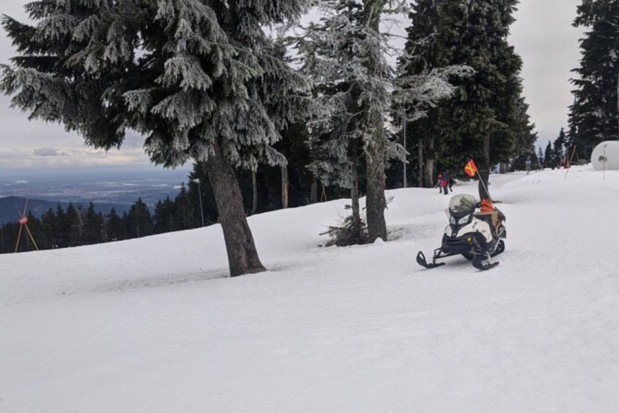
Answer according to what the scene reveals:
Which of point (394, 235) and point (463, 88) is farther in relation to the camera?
point (463, 88)

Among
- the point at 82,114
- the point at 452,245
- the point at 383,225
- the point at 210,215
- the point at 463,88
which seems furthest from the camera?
the point at 210,215

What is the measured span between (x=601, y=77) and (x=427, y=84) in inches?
1107

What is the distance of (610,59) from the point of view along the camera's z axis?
31.4 m

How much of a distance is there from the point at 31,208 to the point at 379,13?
80.6m

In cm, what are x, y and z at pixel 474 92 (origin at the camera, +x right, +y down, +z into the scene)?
(792, -547, 2028)

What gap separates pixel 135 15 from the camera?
9258mm

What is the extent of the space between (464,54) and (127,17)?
54.0 ft

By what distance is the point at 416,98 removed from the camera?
13414 millimetres

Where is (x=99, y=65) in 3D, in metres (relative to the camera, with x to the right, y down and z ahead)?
(-4.31, -2.89, 8.66)

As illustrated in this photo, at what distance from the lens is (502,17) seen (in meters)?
20.7

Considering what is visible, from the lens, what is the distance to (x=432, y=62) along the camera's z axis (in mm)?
23391

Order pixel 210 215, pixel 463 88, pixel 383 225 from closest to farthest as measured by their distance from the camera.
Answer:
pixel 383 225 → pixel 463 88 → pixel 210 215

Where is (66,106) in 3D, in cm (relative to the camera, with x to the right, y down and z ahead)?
(-539, -220, 934)

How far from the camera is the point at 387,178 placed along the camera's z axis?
4762cm

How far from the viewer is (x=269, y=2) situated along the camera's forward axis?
10039mm

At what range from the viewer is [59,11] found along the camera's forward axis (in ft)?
29.7

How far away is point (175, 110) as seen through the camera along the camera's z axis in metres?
8.42

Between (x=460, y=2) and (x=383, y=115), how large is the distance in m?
11.2

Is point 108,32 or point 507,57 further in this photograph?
point 507,57

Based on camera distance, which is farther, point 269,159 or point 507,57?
point 507,57

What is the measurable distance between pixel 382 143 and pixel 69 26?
28.4ft

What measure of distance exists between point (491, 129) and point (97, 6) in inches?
664
